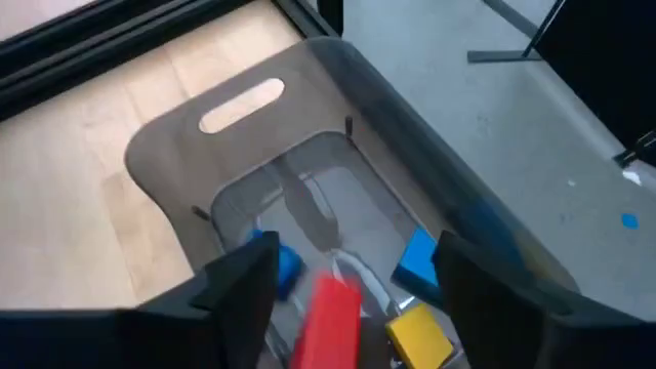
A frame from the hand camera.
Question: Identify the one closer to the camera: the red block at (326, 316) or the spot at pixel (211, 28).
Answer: red block at (326, 316)

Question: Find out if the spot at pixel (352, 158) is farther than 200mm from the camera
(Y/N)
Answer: Y

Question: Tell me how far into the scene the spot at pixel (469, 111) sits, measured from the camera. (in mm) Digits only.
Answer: 1160

